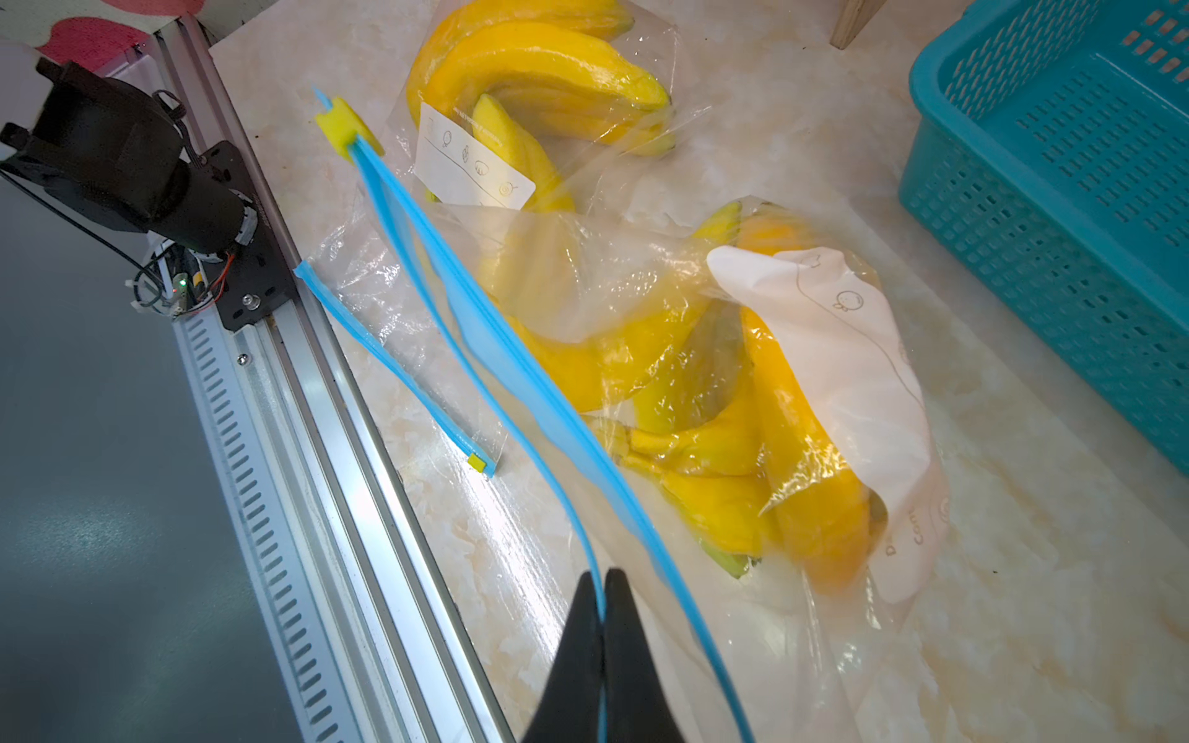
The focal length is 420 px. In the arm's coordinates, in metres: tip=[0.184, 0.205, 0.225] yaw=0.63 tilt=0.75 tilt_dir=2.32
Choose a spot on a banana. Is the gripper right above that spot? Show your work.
Banana: at (596, 24)
Spot straight below the gripper: (634, 522)
Gap right in the picture ~ -0.018 m
Gap up in the picture ~ 0.325 m
Picture right, in the arm's axes = (cos(yaw), sin(yaw)) = (cos(0.63), sin(0.63)) = (0.808, 0.589)
Picture up, in the arm's axes = (-sin(yaw), cos(yaw)) = (-0.589, 0.808)
Move = gap right * picture right + gap up * picture up = -0.018 * (0.808, 0.589) + 0.325 * (-0.589, 0.808) = (-0.206, 0.252) m
Goal = tip + move = (0.184, 0.205) + (-0.206, 0.252) = (-0.022, 0.457) m
Length of the move = sqrt((-0.206)**2 + 0.252**2) = 0.325 m
Lined up (within 0.02 m)? 0.325 >= 0.02, so no
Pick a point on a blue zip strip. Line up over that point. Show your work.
Blue zip strip: at (336, 308)
Spot straight below the gripper: (634, 522)
Gap right in the picture ~ -0.260 m
Gap up in the picture ~ 0.165 m
Picture right, in the arm's axes = (cos(yaw), sin(yaw)) = (cos(0.63), sin(0.63)) = (0.808, 0.589)
Picture up, in the arm's axes = (-sin(yaw), cos(yaw)) = (-0.589, 0.808)
Move = gap right * picture right + gap up * picture up = -0.260 * (0.808, 0.589) + 0.165 * (-0.589, 0.808) = (-0.307, -0.020) m
Goal = tip + move = (0.184, 0.205) + (-0.307, -0.020) = (-0.123, 0.185) m
Length of the move = sqrt((-0.307)**2 + (-0.020)**2) = 0.308 m
Already lined up (within 0.02 m)? 0.308 >= 0.02, so no
